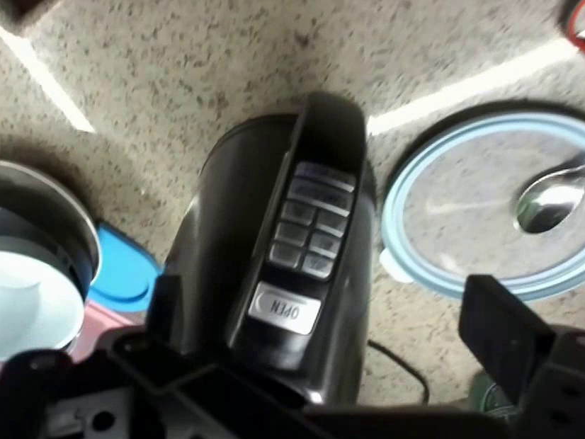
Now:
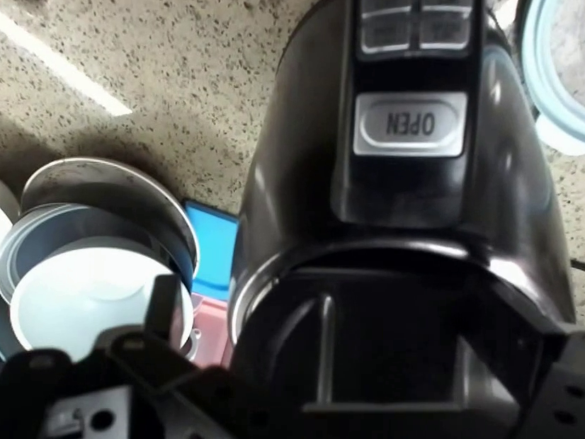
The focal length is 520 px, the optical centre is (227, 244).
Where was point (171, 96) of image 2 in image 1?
[114, 140]
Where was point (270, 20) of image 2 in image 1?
[214, 116]
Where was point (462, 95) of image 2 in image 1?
[319, 302]
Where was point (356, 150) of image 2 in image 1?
[249, 312]
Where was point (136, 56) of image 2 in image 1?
[93, 100]
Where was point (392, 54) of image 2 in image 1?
[285, 267]
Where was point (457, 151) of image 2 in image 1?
[306, 332]
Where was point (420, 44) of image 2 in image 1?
[303, 267]
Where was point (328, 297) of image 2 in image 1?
hidden
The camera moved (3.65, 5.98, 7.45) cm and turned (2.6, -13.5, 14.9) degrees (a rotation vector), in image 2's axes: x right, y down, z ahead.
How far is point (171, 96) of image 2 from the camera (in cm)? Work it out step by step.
In image 1: (114, 140)
Lens distortion: small
Without the rotation = (114, 140) rotated by (-2.6, 13.5, -14.9) degrees = (218, 182)
Parallax in y = 182 - 96 = 86 px
Pixels from centre = 182 - 244 = -62 px
Depth = (focal length · move down - pixels from centre · move ahead) / parallax = (520 · 5.98 - (-62) · 7.45) / 86 = (3109.6 - (-461.9)) / 86 = 3571.5 / 86 = 41.5 cm
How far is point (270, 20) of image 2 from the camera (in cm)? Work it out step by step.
In image 1: (214, 116)
Lens distortion: small
Without the rotation = (214, 116) rotated by (-2.6, 13.5, -14.9) degrees = (306, 131)
Parallax in y = 131 - 20 = 111 px
Pixels from centre = 131 - 244 = -113 px
Depth = (focal length · move down - pixels from centre · move ahead) / parallax = (520 · 5.98 - (-113) · 7.45) / 111 = (3109.6 - (-841.85)) / 111 = 3951.45 / 111 = 35.6 cm
